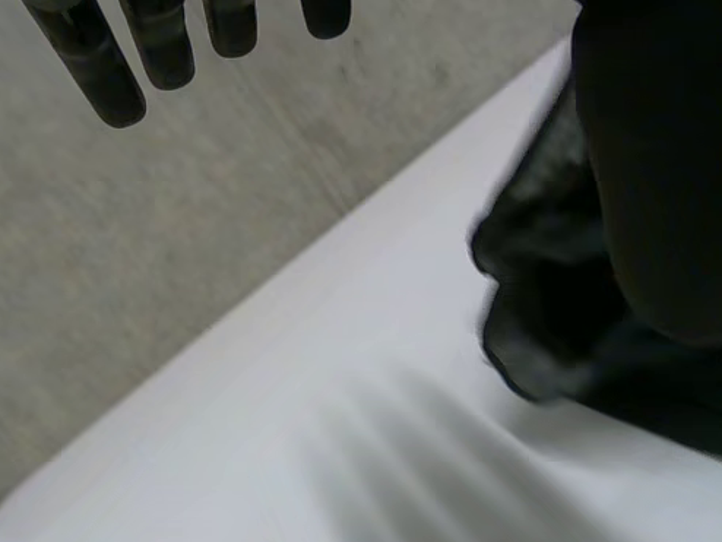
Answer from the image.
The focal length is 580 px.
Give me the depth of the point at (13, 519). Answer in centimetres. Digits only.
59.6

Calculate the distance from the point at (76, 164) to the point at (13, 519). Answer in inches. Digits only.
15.1

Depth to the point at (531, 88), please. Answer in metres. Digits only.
0.706

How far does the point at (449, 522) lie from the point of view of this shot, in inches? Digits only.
10.7

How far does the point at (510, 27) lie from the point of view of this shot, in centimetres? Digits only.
76.3

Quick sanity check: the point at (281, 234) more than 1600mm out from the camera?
No

